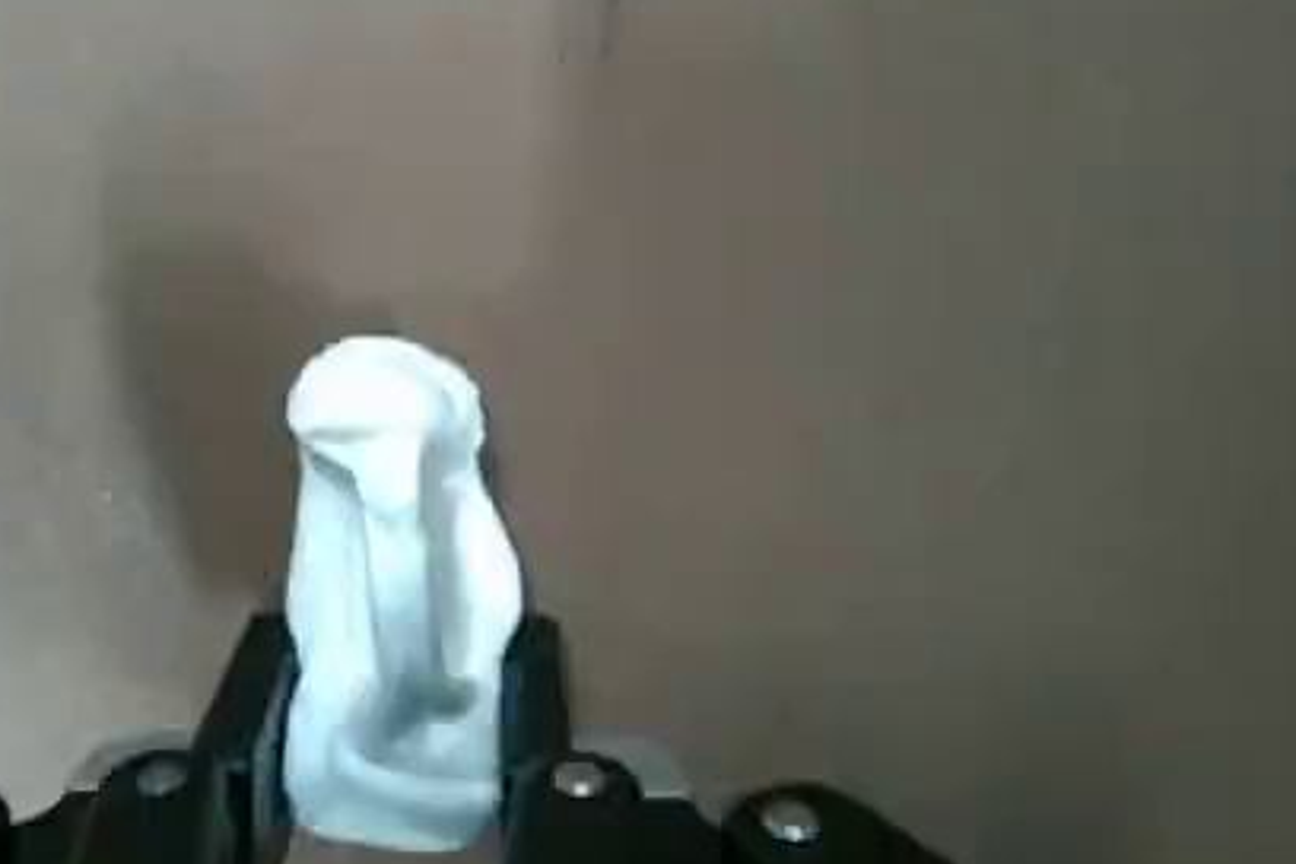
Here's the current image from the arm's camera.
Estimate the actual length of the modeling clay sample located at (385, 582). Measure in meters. 0.059m
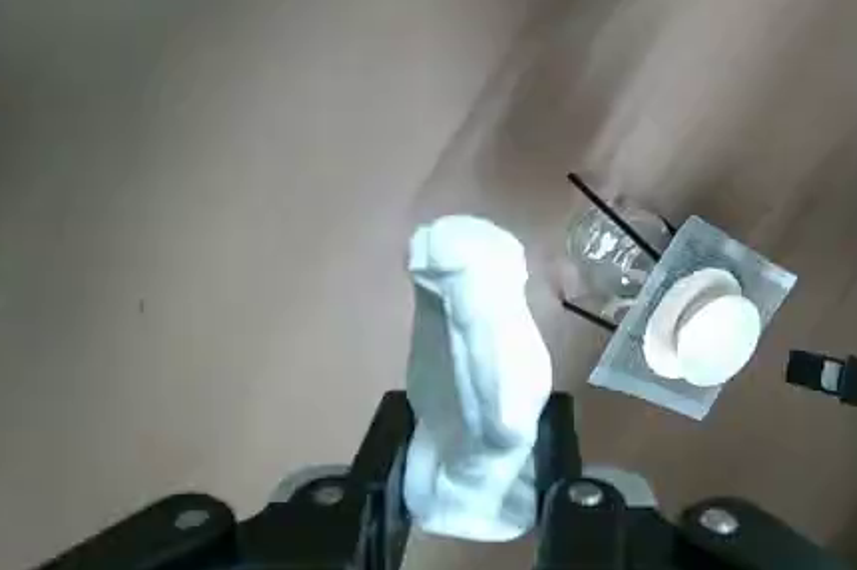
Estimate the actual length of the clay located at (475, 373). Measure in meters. 0.060m
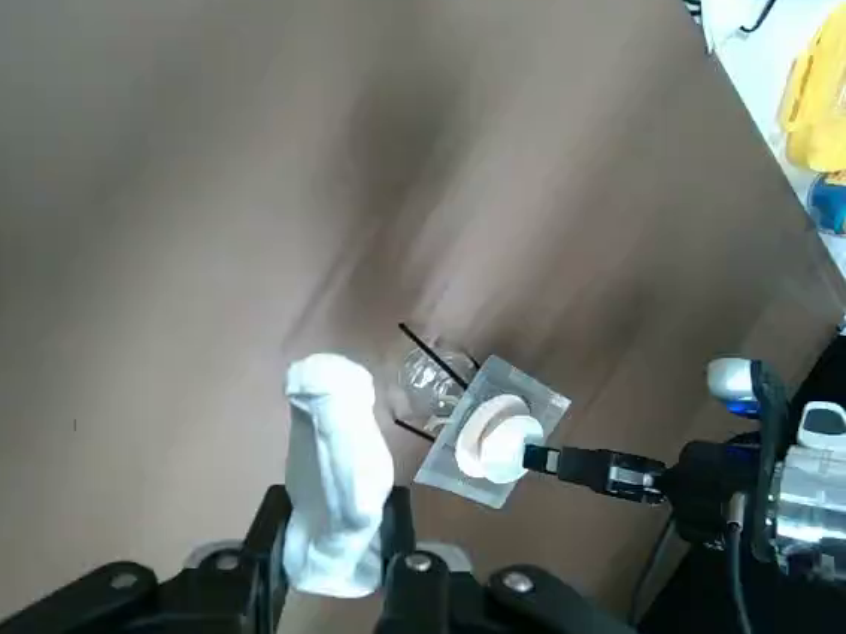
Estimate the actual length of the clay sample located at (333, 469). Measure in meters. 0.060m
